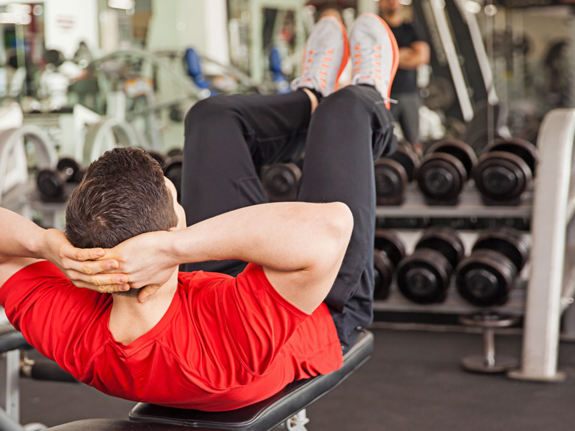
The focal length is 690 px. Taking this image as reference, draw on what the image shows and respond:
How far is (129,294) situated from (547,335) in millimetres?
1904

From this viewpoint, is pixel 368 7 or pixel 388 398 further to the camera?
pixel 368 7

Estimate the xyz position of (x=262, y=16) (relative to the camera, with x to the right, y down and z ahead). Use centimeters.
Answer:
(-28, -219, 766)

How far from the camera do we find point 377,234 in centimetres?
304

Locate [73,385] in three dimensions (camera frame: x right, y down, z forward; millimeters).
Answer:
(-825, 654, 2630)

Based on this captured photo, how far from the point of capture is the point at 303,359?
1226mm

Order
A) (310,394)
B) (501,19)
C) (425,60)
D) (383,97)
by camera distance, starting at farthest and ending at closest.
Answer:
(501,19) → (425,60) → (383,97) → (310,394)

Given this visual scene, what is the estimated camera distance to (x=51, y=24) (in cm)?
583

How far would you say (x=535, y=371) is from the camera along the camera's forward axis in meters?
2.52

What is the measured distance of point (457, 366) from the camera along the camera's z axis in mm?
2761

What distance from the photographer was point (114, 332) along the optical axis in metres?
1.02

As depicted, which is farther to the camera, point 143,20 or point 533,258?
point 143,20

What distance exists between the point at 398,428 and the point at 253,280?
133 centimetres

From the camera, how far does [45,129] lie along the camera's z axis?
5.13 meters

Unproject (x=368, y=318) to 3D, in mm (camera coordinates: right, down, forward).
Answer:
(161, 207, 1398)

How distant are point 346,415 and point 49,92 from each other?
4098 millimetres

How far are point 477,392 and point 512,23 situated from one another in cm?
555

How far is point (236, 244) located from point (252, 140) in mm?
638

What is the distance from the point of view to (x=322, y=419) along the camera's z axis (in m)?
2.22

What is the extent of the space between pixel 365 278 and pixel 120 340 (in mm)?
547

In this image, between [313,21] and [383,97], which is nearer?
[383,97]

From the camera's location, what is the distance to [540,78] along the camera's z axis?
302 inches

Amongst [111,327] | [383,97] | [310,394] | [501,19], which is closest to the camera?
[111,327]
